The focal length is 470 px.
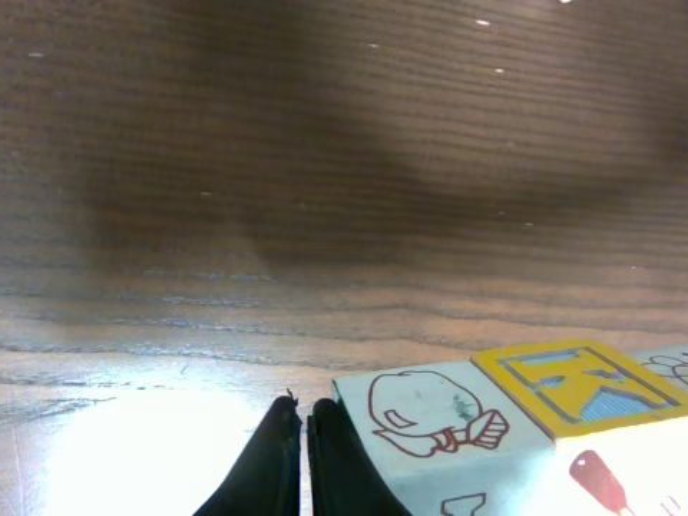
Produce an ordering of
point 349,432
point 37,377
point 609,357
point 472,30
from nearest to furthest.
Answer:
1. point 349,432
2. point 609,357
3. point 37,377
4. point 472,30

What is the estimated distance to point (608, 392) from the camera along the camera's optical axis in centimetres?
9.5

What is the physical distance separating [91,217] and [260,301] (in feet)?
0.187

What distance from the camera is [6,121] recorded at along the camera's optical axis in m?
0.119

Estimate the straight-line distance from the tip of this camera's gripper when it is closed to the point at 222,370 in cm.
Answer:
6.1

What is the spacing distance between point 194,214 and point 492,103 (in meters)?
0.114

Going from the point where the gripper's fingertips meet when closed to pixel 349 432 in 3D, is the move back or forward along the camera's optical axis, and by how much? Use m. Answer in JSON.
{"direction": "back", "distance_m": 0.018}

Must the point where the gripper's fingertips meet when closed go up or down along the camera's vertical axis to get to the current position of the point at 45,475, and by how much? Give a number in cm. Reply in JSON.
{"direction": "down", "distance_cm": 3.1}

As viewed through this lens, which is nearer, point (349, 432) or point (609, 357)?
point (349, 432)

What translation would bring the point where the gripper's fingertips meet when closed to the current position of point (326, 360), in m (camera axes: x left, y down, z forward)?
(-0.002, 0.001, 0.066)

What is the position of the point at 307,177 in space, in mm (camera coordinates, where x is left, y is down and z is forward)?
(12, -26, 152)

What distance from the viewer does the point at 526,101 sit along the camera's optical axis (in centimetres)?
18.0

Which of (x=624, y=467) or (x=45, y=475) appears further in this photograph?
(x=45, y=475)

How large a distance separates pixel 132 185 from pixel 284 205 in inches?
1.83

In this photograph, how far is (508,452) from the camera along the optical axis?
3.12 inches

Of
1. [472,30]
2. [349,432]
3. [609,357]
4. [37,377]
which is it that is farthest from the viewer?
[472,30]

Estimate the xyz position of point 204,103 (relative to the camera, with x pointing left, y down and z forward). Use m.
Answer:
(0.042, -0.047, 0.138)

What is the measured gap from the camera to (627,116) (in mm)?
199

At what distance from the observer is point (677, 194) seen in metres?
0.214

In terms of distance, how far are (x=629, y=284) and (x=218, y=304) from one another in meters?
0.175

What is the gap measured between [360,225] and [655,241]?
0.140 meters

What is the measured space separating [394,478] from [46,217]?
0.115m

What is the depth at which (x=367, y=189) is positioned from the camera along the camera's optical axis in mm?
160

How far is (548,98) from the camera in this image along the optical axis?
18.4 cm

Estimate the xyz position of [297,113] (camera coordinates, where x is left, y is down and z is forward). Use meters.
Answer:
(0.015, -0.046, 0.148)

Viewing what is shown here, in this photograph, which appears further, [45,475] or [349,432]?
[45,475]

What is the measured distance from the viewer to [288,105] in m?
0.147
